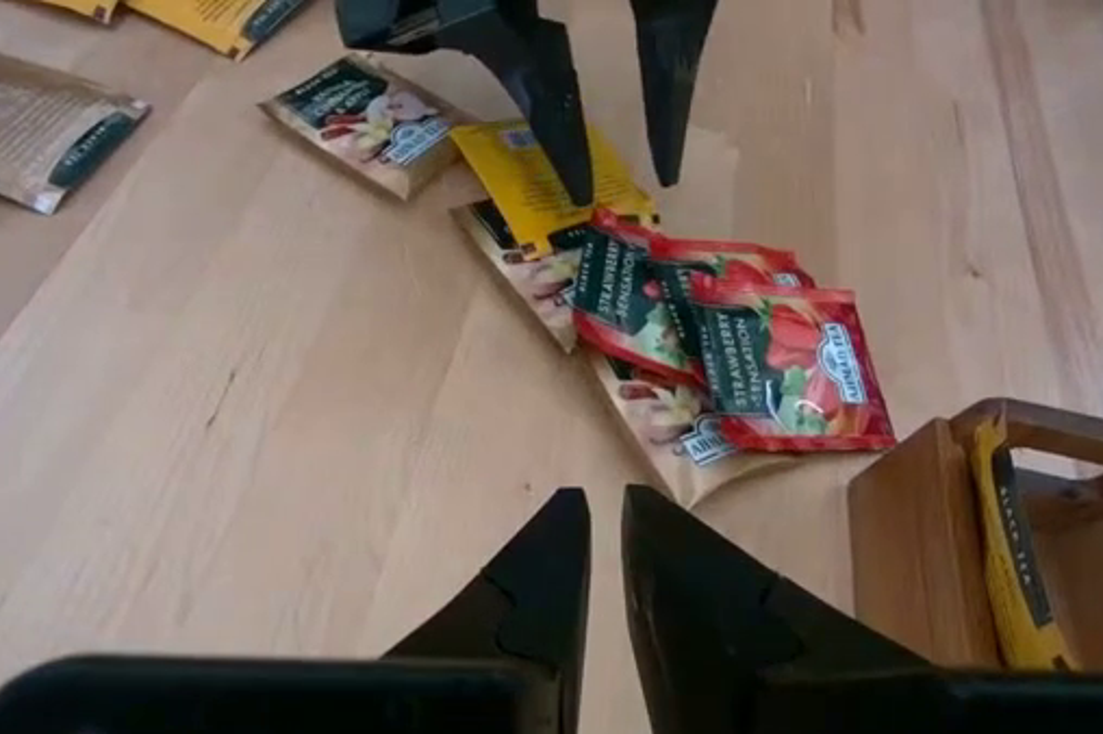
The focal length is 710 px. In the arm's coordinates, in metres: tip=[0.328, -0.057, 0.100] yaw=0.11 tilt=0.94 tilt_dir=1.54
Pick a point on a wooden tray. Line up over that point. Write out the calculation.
Wooden tray: at (915, 522)
Where the gripper would land: (484, 669)
Gap right in the picture: about 0.120 m
Gap up in the picture: about 0.037 m
Picture right, in the arm's axes = (cos(yaw), sin(yaw)) = (cos(0.11), sin(0.11)) = (0.994, 0.110)
Picture up, in the arm's axes = (-sin(yaw), cos(yaw)) = (-0.110, 0.994)
Move = gap right * picture right + gap up * picture up = 0.120 * (0.994, 0.110) + 0.037 * (-0.110, 0.994) = (0.115, 0.050) m
Target = tip + move = (0.328, -0.057) + (0.115, 0.050) = (0.443, -0.007) m
Length of the move = sqrt(0.115^2 + 0.050^2) = 0.125 m
Lined up before the move (within 0.02 m)? 0.125 >= 0.02, so no
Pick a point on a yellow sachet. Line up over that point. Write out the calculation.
Yellow sachet: at (517, 159)
Where the gripper would land: (484, 669)
Gap right in the picture: about 0.006 m
Gap up in the picture: about 0.196 m
Picture right, in the arm's axes = (cos(yaw), sin(yaw)) = (cos(0.11), sin(0.11)) = (0.994, 0.110)
Picture up, in the arm's axes = (-sin(yaw), cos(yaw)) = (-0.110, 0.994)
Move = gap right * picture right + gap up * picture up = 0.006 * (0.994, 0.110) + 0.196 * (-0.110, 0.994) = (-0.016, 0.195) m
Target = tip + move = (0.328, -0.057) + (-0.016, 0.195) = (0.312, 0.138) m
Length of the move = sqrt((-0.016)^2 + 0.195^2) = 0.196 m
Lined up before the move (within 0.02 m)? 0.196 >= 0.02, so no
